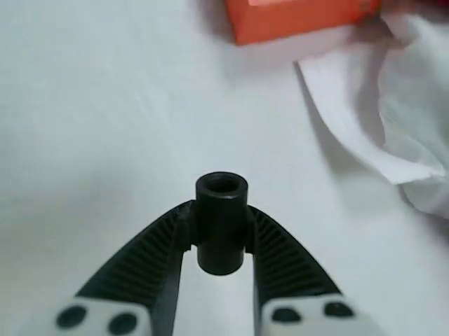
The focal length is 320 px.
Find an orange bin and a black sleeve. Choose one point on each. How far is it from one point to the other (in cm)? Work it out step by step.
Orange bin: pixel (302, 17), depth: about 20.4 cm
Black sleeve: pixel (222, 225), depth: about 12.3 cm
Gap across the image: about 13.0 cm
Depth gap = 20.4 - 12.3 = 8.1 cm
Straight-line distance = sqrt(gap across the image^2 + depth gap^2) = sqrt(13.0^2 + 8.1^2) = 15.3 cm
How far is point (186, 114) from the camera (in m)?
0.22
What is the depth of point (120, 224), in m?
0.21
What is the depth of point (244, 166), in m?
0.22
